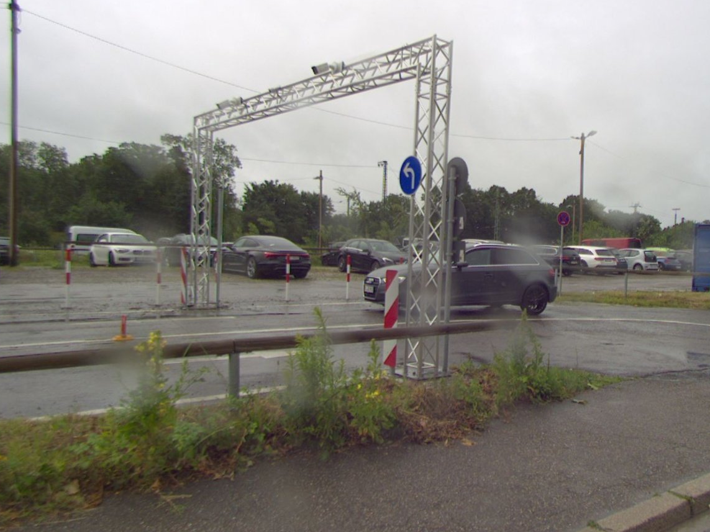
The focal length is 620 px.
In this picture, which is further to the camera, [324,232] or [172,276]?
[324,232]

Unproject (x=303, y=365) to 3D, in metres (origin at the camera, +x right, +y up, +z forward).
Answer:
(-0.56, -1.09, 7.16)

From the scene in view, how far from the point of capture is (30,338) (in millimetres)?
8279

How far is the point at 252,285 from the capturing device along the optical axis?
18123mm

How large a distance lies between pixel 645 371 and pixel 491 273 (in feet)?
17.1

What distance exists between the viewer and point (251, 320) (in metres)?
10.5

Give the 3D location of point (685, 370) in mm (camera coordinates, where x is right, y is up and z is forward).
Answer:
(4191, -1284, 7326)

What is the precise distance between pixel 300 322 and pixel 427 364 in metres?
3.92

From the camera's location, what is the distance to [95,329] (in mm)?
9230

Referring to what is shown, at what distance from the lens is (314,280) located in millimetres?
20933

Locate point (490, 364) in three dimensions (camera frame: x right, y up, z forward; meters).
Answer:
(1.56, -1.08, 6.90)

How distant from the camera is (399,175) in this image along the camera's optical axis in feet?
22.8

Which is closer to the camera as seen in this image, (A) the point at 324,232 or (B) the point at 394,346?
(B) the point at 394,346

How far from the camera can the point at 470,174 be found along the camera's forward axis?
674 centimetres

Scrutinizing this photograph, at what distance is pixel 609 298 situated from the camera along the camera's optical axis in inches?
664

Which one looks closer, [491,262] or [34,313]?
[34,313]

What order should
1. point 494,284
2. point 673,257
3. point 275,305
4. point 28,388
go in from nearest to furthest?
1. point 28,388
2. point 494,284
3. point 275,305
4. point 673,257

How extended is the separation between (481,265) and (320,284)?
791cm

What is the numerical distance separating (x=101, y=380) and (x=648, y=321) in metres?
10.5

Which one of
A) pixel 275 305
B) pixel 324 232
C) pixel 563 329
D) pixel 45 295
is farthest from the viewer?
pixel 324 232

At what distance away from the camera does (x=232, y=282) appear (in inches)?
767

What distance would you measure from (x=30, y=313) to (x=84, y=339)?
327 centimetres

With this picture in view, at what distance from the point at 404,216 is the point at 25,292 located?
17.7 metres
